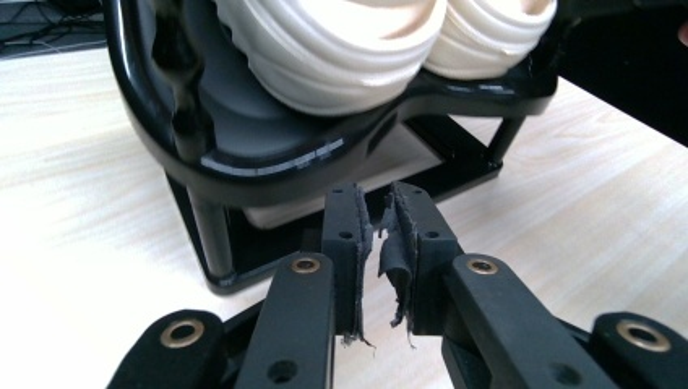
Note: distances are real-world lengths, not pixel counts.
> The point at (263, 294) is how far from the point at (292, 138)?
Just about 11.0 cm.
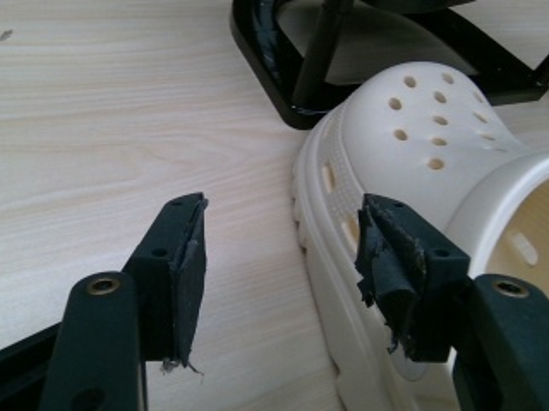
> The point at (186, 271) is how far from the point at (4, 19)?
Just about 29.1 cm.
